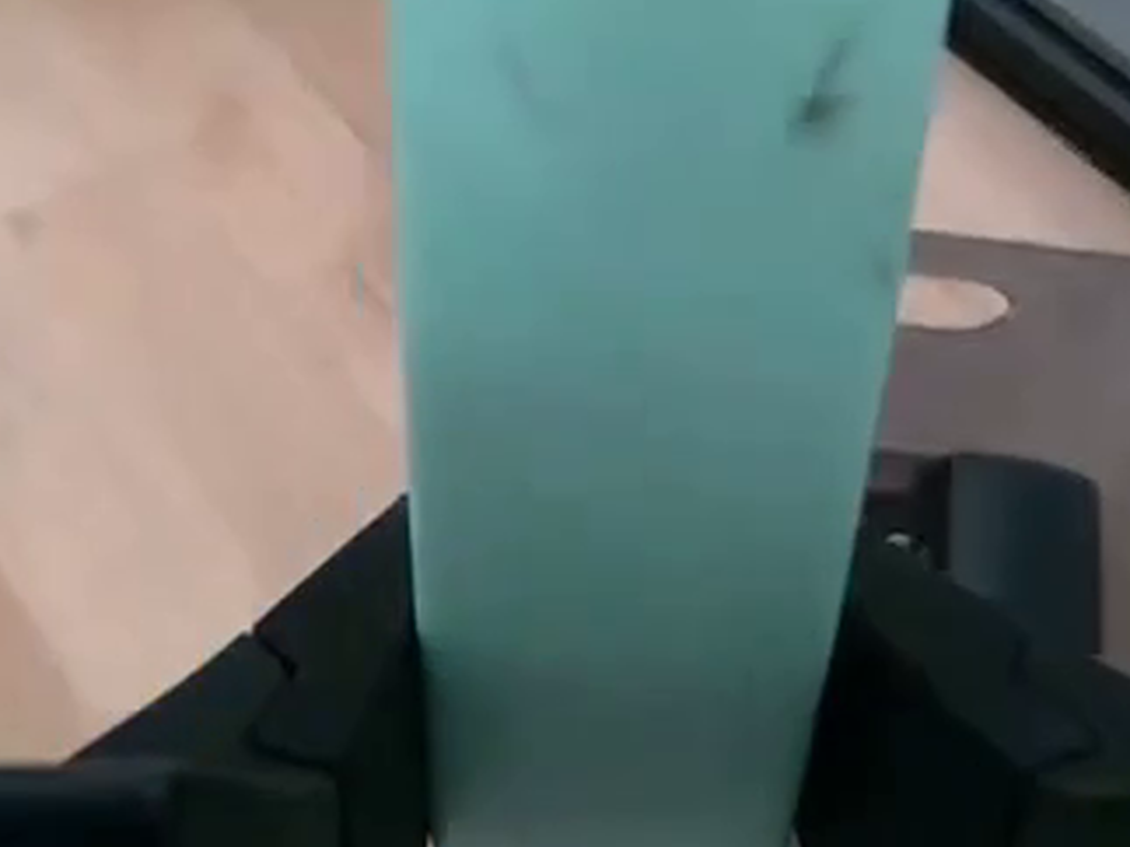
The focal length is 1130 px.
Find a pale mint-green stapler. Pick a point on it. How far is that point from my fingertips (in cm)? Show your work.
Where the fingertips would meet: pixel (587, 535), depth ≈ 10.9 cm
Pale mint-green stapler: pixel (659, 229), depth ≈ 5.4 cm
Forward = object depth − fingertip depth = 5.4 − 10.9 = -5.5 cm
Right of the fingertips ≈ -0.2 cm
Down from the fingertips ≈ -2.4 cm
Straight-line distance = √(forward² + right² + down²) = √((-5.5)² + (-0.2)² + (-2.4)²) = 6.0 cm
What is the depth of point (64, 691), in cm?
25.1
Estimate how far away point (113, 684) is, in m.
0.25
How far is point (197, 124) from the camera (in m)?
0.32
